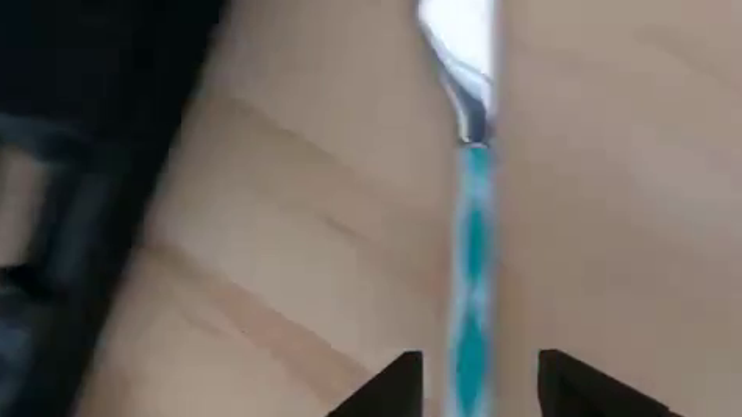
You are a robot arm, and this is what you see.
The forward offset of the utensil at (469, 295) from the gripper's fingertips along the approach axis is 1.0 in.
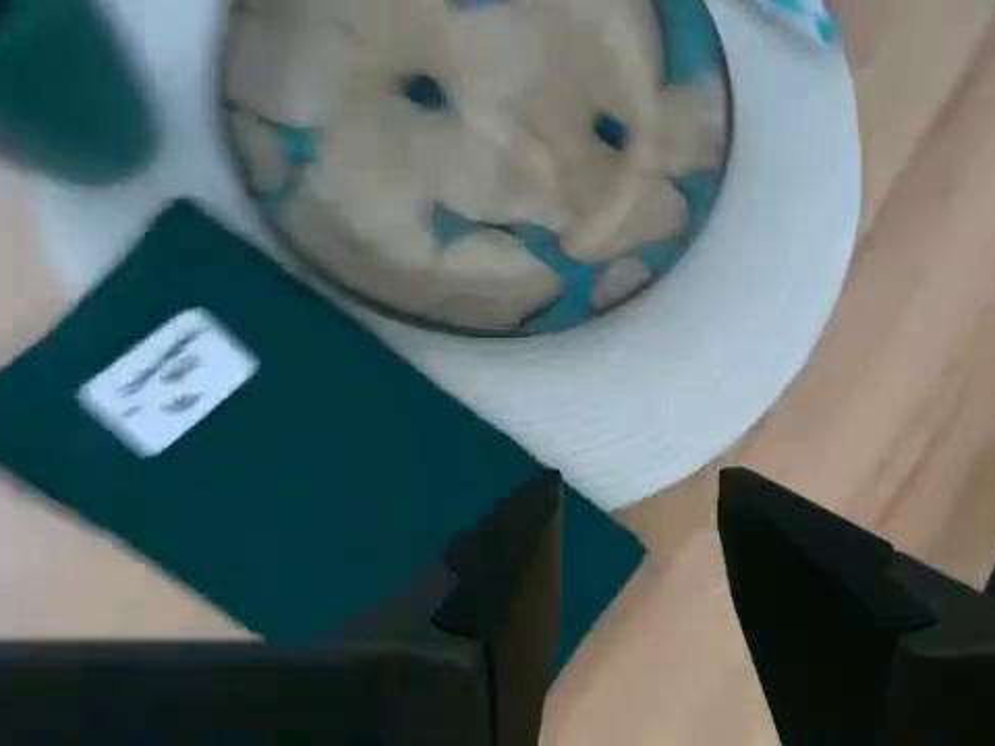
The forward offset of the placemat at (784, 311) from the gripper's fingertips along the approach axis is 8.5 in.
